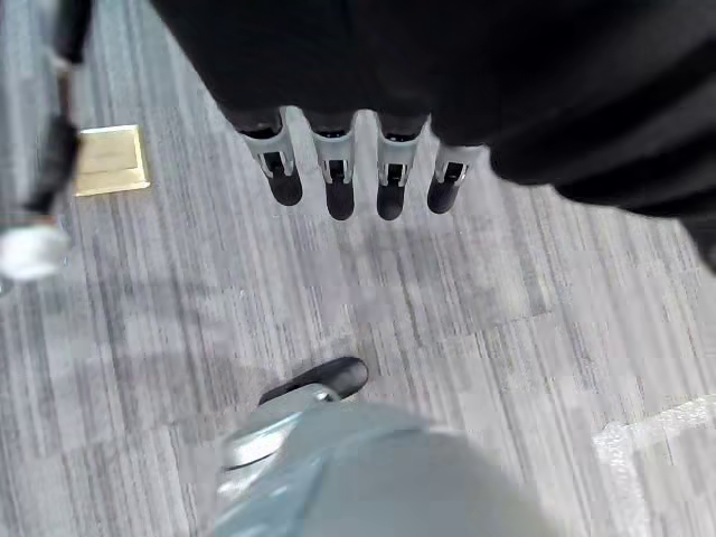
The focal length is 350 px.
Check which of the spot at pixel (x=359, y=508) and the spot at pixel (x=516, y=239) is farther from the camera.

Ranking the spot at pixel (x=359, y=508) and the spot at pixel (x=516, y=239) by depth, the farther comes out as the spot at pixel (x=516, y=239).

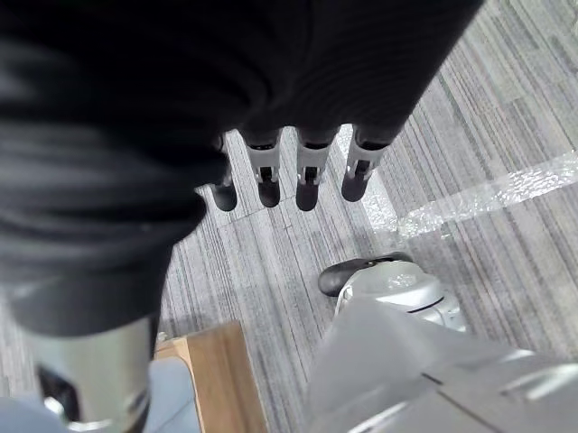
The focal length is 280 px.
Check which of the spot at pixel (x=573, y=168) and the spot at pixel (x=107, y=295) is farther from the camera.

Ranking the spot at pixel (x=573, y=168) and the spot at pixel (x=107, y=295) by depth, the farther comes out as the spot at pixel (x=573, y=168).

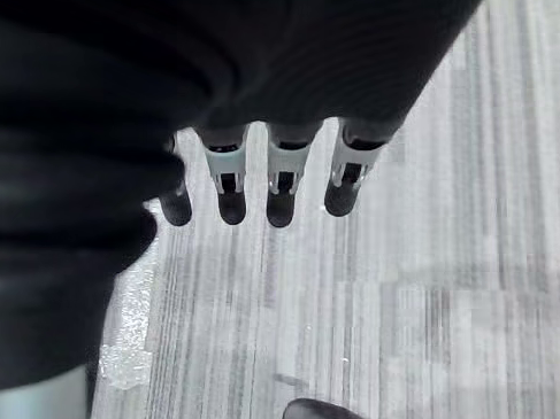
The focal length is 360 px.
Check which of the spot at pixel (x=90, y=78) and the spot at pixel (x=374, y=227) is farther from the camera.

Ranking the spot at pixel (x=90, y=78) and the spot at pixel (x=374, y=227) by depth, the farther comes out as the spot at pixel (x=374, y=227).

